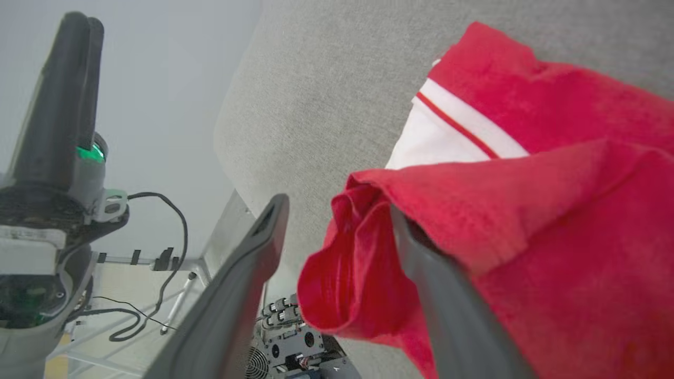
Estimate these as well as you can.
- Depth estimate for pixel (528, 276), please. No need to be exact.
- 0.12 m
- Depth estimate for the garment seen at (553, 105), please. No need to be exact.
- 0.12 m
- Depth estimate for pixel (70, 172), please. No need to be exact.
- 0.14 m
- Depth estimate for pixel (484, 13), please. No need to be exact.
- 0.16 m
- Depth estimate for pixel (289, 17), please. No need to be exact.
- 0.34 m
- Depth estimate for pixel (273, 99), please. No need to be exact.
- 0.31 m
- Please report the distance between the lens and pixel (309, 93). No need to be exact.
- 0.26 m
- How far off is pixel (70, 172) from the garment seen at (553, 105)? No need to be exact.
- 0.26 m
